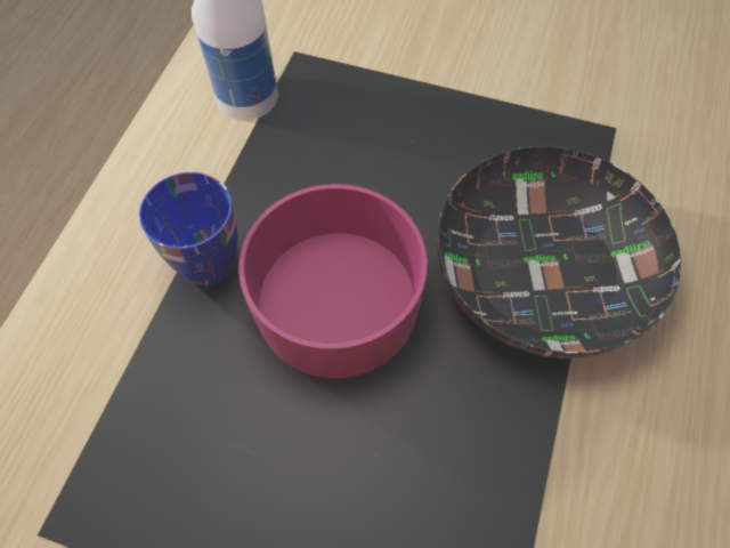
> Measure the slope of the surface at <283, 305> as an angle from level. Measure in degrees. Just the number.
0
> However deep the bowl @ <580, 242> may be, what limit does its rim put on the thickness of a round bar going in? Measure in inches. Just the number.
6
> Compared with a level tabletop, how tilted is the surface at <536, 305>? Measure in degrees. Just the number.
0
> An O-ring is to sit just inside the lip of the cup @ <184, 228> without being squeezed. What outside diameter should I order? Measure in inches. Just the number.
2
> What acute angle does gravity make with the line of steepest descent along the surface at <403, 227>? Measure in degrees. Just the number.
2
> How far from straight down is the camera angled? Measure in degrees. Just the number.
29
